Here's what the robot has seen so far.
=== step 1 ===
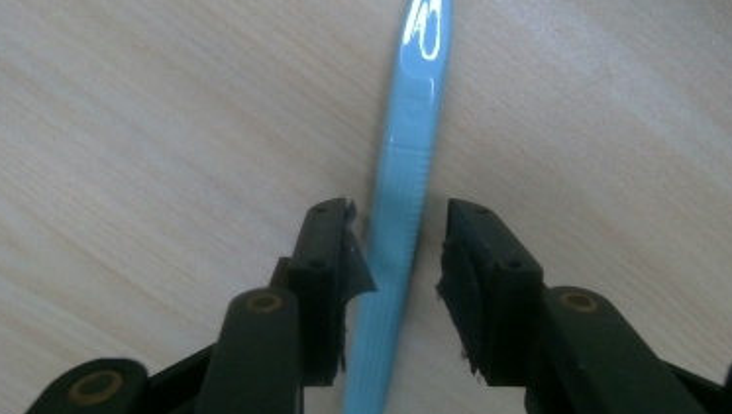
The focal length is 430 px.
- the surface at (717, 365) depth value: 128 millimetres
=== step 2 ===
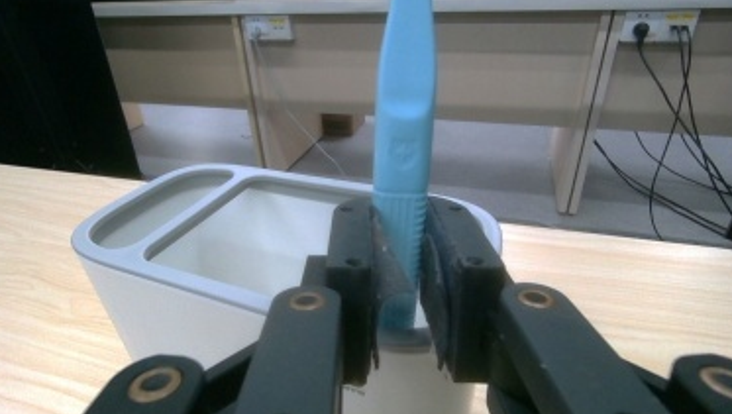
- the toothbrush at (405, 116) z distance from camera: 87 millimetres
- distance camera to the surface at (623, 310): 262 millimetres
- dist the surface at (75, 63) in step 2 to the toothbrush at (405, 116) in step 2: 1346 millimetres
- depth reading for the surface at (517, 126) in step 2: 2270 millimetres
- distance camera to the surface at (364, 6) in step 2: 1303 millimetres
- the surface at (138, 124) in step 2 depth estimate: 2454 millimetres
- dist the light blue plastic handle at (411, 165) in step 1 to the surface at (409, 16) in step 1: 35 millimetres
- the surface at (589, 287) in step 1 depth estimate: 122 millimetres
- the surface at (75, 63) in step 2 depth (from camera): 1117 millimetres
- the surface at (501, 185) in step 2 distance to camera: 1756 millimetres
